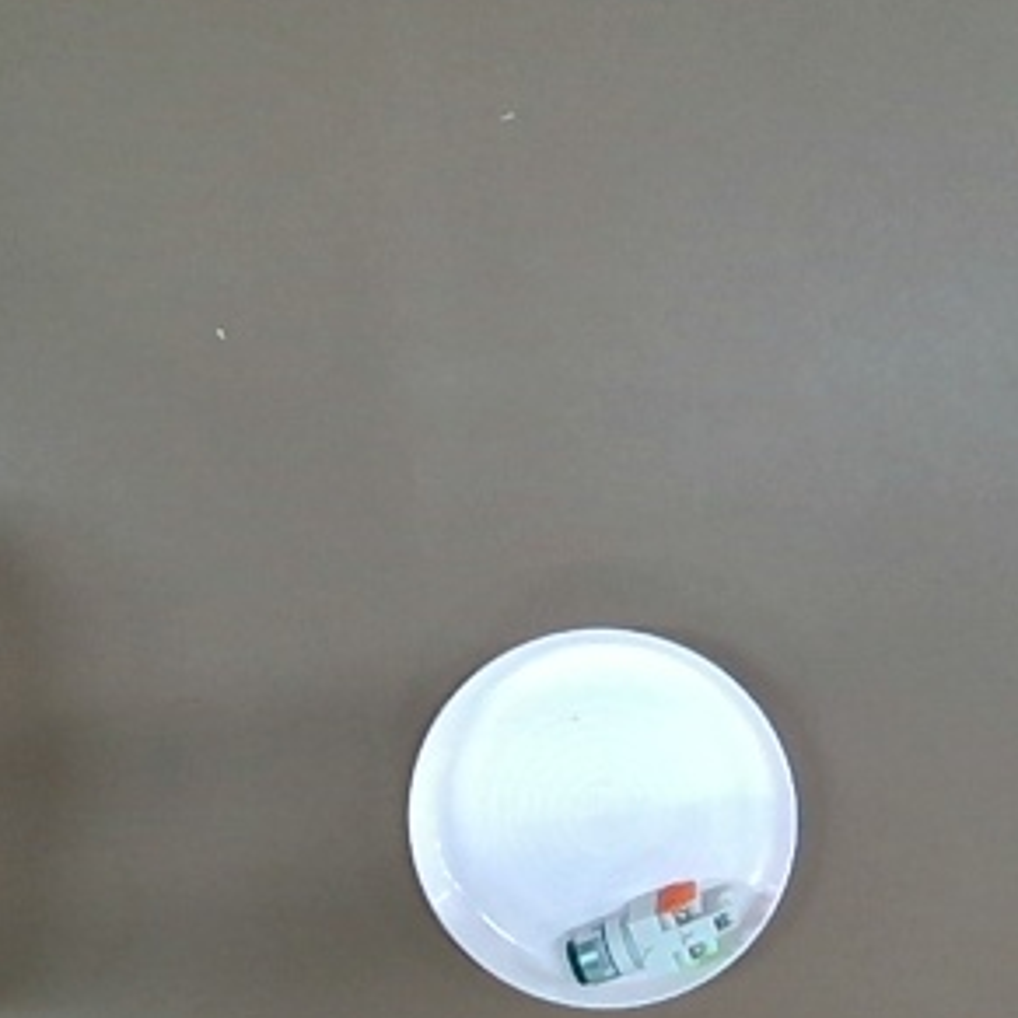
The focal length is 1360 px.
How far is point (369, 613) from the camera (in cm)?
65.0
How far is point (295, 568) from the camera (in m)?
0.65
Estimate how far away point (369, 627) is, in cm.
65.1
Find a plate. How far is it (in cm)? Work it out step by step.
Pixel: (599, 771)
Endpoints: (411, 818), (795, 818)
Size in the image = 795 - 411 = 384 px
True size ≈ 18.4 cm
Depth = focal length * true size / size in the image = 1360 * 18.4 / 384 = 65.2 cm
